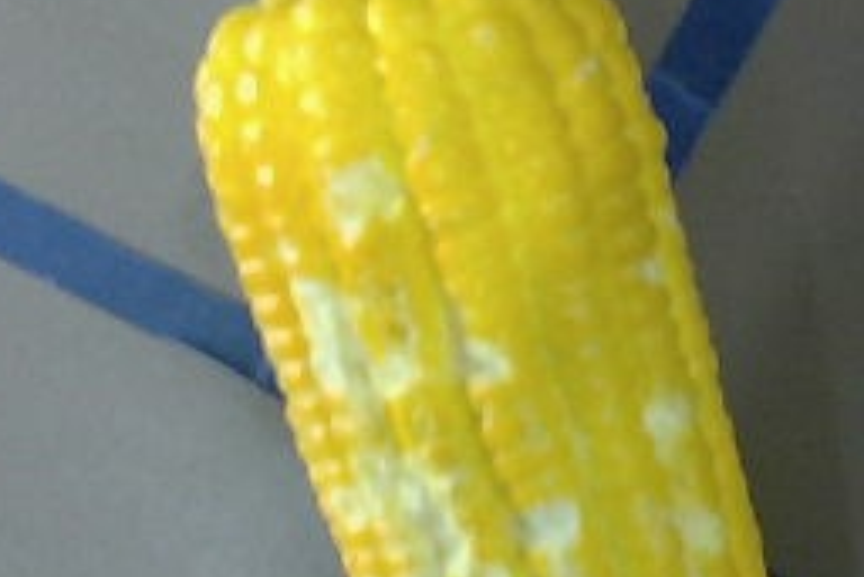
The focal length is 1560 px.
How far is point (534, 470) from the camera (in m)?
0.17
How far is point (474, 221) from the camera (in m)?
0.16
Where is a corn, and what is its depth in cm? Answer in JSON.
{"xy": [426, 126], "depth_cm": 15.9}
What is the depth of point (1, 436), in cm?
21.7
